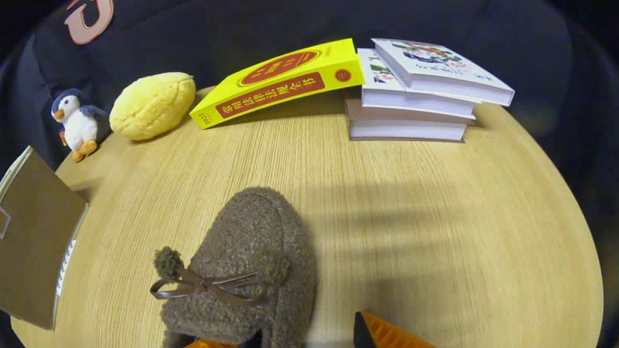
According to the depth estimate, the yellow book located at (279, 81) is 310 mm from the camera.
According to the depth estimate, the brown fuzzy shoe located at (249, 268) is 134 mm from the camera.
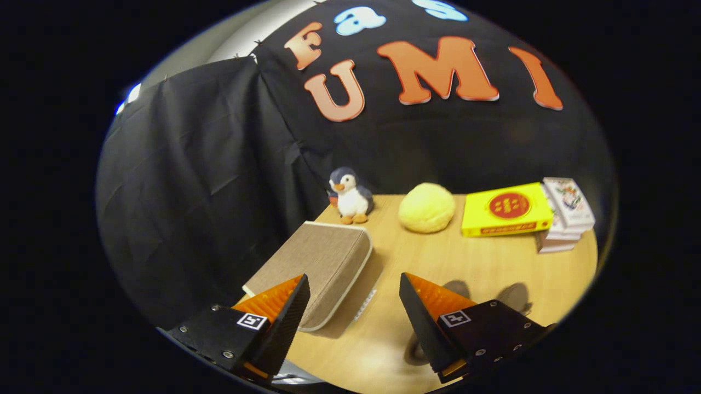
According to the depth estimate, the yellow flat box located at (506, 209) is 372 mm from the camera.
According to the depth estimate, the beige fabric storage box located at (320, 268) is 304 mm from the camera.
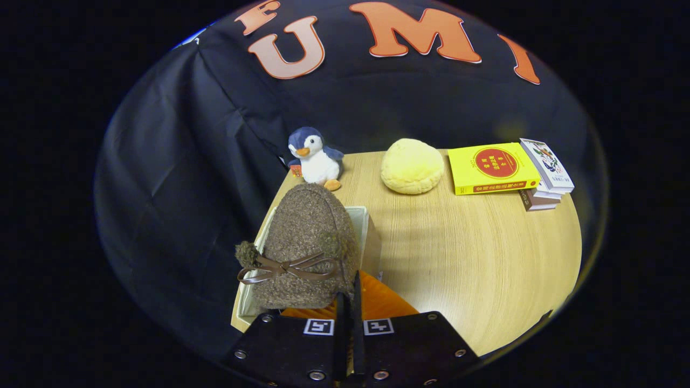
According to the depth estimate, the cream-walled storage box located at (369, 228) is 266 mm from the camera.
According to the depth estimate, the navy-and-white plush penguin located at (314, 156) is 482 mm from the camera.
